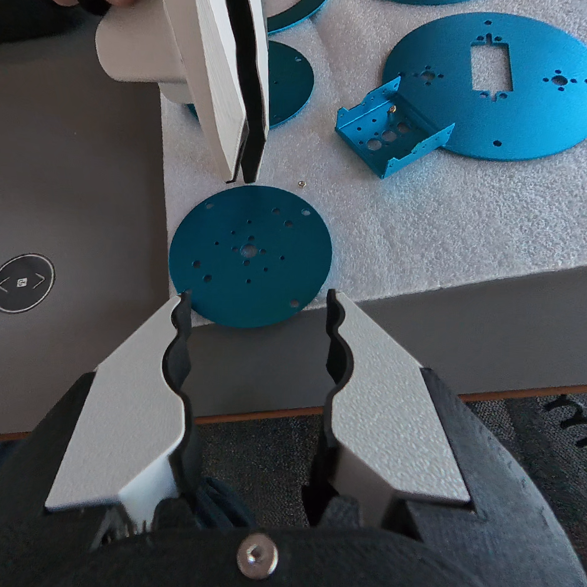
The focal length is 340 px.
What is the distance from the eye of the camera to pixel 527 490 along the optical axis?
64mm

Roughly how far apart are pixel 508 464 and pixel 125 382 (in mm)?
89

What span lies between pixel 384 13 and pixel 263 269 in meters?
0.205

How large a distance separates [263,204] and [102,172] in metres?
0.102

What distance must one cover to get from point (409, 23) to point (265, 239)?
0.611ft

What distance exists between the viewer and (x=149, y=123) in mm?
210

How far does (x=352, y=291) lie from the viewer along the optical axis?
159mm

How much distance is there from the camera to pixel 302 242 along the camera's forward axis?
168 mm

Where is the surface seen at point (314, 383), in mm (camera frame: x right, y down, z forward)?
(8, 40, 144)

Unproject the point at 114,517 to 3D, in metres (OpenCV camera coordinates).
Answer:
(-0.033, 0.041, 0.054)

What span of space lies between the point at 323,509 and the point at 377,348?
0.566m

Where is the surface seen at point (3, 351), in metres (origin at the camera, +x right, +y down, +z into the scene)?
(-0.141, 0.028, 0.148)

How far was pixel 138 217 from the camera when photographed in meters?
0.181

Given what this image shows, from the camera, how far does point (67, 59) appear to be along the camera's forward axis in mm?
238

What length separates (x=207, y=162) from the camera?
0.193m

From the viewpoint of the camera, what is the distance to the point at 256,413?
140 mm

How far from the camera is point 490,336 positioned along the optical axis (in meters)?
0.153
